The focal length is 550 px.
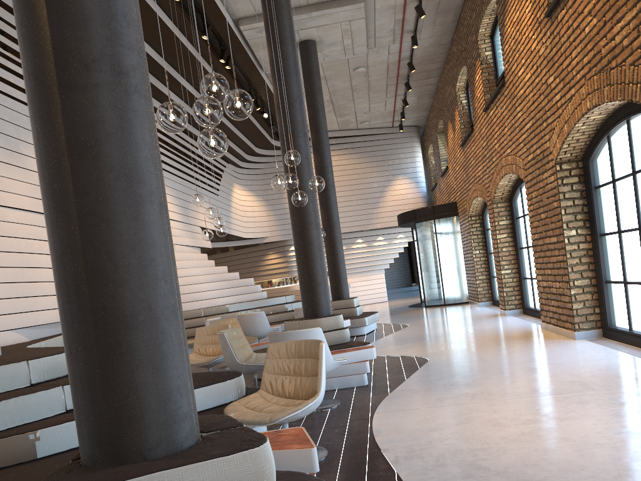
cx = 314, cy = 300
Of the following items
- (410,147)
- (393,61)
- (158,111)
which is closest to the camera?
(158,111)

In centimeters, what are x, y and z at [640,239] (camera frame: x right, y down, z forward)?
(335, -62, 566)

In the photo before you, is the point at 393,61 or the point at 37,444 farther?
the point at 393,61

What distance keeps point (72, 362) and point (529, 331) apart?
7599 mm

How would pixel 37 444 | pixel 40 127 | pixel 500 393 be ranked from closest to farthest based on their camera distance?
pixel 40 127 < pixel 37 444 < pixel 500 393

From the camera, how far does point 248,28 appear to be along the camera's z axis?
33.8 ft

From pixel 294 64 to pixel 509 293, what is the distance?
6.18 metres

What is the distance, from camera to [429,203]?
71.6 ft

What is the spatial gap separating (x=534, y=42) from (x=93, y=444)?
7438 mm

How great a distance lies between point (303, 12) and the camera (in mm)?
10047

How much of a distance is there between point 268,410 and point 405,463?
962mm

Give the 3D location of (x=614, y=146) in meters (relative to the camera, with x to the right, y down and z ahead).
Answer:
(3.27, -1.67, 6.01)

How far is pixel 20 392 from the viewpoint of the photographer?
3.40m

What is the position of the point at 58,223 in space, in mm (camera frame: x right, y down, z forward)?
(-754, -227, 1628)

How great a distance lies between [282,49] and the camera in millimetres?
6828

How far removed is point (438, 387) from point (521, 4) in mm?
5450

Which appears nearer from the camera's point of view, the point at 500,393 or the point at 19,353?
the point at 19,353

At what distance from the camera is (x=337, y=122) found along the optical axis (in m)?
17.9

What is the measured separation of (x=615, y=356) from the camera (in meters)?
5.61

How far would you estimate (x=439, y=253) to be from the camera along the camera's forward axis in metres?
15.2

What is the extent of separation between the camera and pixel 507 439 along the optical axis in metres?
3.53

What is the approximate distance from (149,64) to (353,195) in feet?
33.2

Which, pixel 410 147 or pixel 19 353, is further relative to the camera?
pixel 410 147
